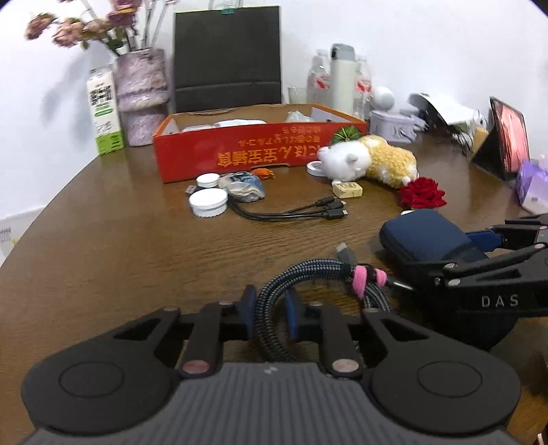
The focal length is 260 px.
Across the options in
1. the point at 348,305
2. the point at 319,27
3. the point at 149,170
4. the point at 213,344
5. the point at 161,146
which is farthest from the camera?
the point at 319,27

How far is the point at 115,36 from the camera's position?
1.237ft

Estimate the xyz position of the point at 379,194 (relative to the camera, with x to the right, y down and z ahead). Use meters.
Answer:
(0.138, -0.044, 0.307)

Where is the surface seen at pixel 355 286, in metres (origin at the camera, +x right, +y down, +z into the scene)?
(0.054, 0.038, 0.159)

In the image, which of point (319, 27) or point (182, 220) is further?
point (319, 27)

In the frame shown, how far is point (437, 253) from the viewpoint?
0.162 metres

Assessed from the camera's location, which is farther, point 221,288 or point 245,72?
point 245,72

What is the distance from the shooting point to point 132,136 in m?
0.535

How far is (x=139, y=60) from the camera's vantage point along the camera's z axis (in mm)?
424

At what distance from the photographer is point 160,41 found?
0.492 meters

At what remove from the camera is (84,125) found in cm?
55.8

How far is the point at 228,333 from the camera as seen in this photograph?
92mm

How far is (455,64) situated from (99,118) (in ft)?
3.937

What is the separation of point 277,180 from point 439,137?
670 mm

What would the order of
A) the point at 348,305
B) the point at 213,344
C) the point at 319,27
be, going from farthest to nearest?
the point at 319,27 > the point at 348,305 > the point at 213,344

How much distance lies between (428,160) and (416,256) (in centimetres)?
39.6

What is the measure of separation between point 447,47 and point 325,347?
109.4 centimetres

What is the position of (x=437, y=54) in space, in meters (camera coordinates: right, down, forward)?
(0.600, -0.633, 0.618)

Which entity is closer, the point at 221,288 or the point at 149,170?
the point at 221,288

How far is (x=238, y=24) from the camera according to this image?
1.461ft

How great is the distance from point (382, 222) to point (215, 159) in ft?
0.756

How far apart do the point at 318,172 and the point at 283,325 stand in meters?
0.245

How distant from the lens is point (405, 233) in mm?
191
